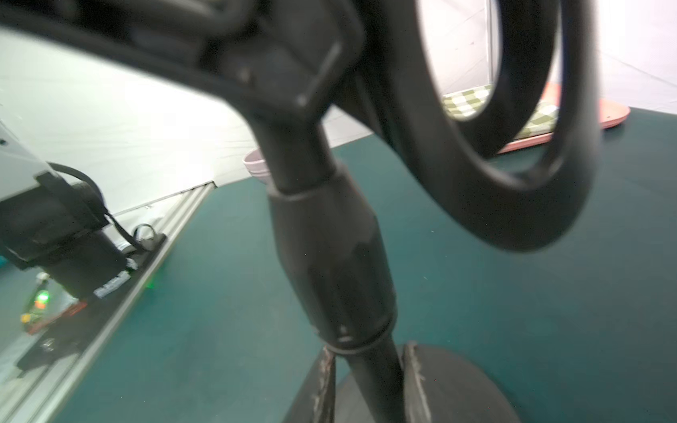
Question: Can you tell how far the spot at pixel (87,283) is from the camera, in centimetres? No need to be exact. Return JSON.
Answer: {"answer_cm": 36}

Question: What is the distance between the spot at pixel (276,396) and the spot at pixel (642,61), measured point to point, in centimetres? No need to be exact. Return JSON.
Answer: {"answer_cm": 60}

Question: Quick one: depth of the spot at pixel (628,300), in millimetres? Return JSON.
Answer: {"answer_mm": 169}

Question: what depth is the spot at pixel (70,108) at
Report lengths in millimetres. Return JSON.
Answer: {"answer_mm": 594}

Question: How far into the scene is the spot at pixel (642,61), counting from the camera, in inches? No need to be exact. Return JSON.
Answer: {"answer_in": 14}

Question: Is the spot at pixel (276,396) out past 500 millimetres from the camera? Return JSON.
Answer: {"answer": false}

